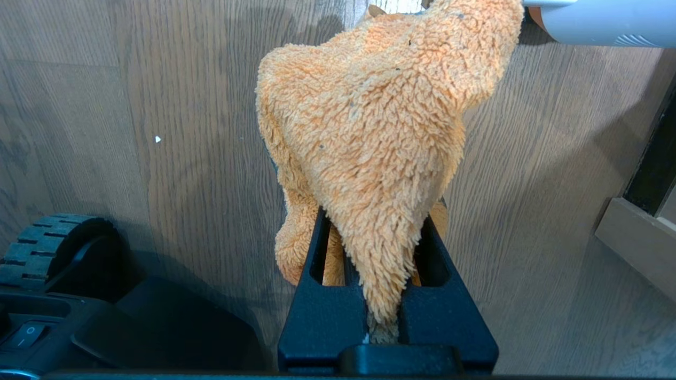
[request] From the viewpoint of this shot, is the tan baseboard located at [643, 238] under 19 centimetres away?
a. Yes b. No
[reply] b
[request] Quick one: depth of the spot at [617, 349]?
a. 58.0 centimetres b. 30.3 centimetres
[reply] a
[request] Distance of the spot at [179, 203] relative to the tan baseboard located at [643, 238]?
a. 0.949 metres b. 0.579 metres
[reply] b
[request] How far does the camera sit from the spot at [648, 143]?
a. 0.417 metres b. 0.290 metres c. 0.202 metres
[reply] a
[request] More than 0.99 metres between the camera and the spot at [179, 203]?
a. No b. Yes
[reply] a
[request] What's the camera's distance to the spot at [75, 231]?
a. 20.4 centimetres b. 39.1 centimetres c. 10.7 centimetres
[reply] b
